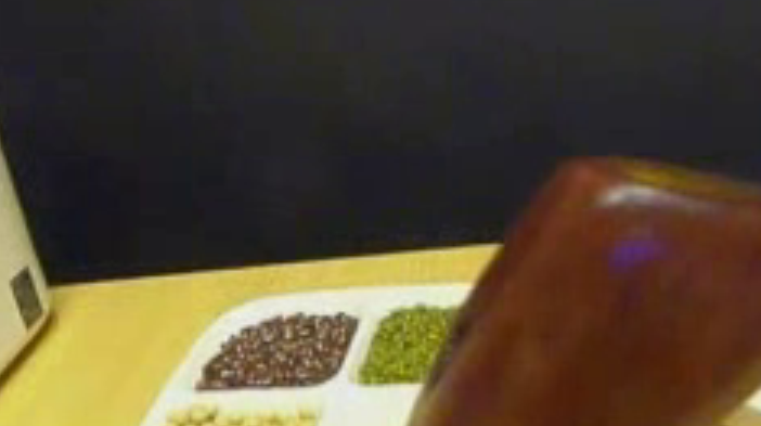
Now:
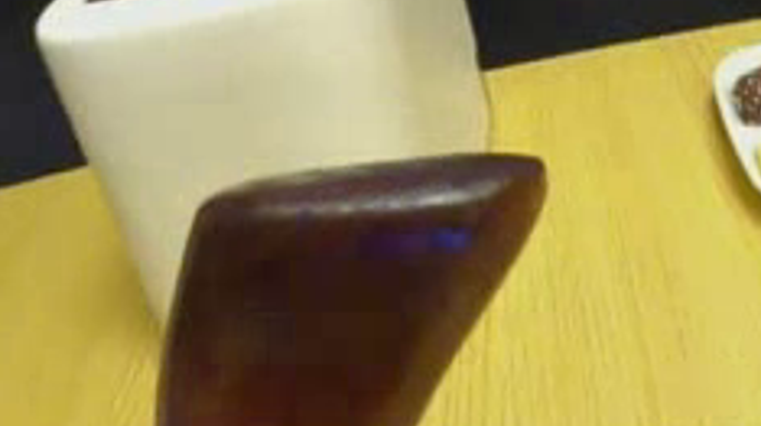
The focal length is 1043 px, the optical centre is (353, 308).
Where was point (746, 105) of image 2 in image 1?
[216, 363]
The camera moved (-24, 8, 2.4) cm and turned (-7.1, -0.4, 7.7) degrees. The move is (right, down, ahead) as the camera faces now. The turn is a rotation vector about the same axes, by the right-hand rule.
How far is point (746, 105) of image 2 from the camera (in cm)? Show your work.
Same point in image 1: (216, 363)
Lens distortion: too large to triangulate
Estimated depth: about 44.5 cm
